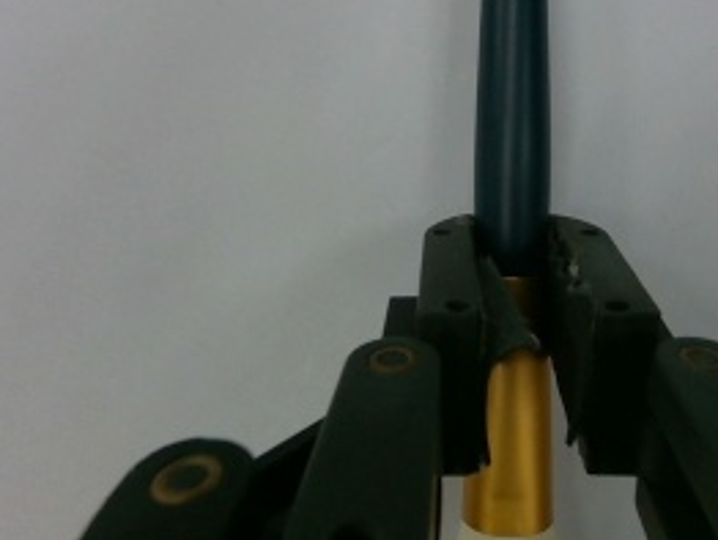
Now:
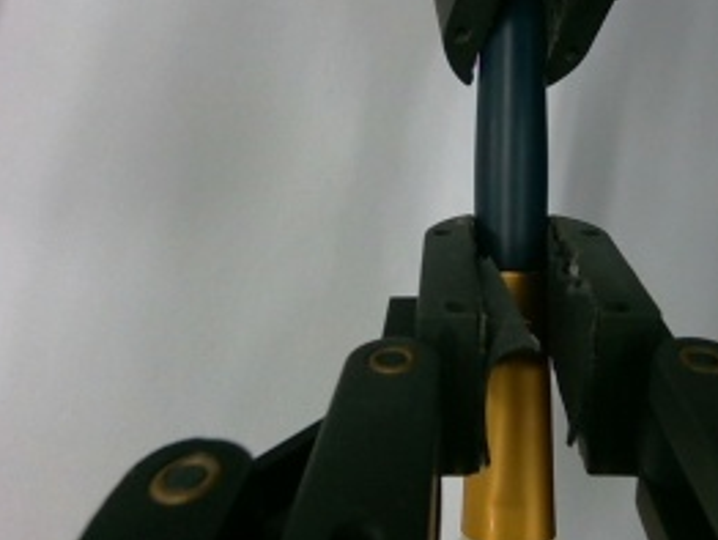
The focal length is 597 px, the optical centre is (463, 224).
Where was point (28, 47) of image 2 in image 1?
out of view
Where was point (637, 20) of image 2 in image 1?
out of view
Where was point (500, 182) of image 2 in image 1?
moved
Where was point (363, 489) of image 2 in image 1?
on the gripper
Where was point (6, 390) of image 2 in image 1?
[306, 89]
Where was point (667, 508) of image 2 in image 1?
on the gripper
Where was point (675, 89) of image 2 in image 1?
out of view
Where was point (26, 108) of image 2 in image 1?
out of view
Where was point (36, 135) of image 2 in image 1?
out of view
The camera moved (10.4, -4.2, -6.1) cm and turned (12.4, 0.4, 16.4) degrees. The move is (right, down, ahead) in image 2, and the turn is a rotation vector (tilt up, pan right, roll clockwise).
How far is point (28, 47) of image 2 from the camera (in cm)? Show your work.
In image 1: out of view, so can't triangulate
Estimated depth ≈ 19.4 cm
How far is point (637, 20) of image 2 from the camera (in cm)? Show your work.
In image 1: out of view, so can't triangulate
Estimated depth ≈ 18.4 cm
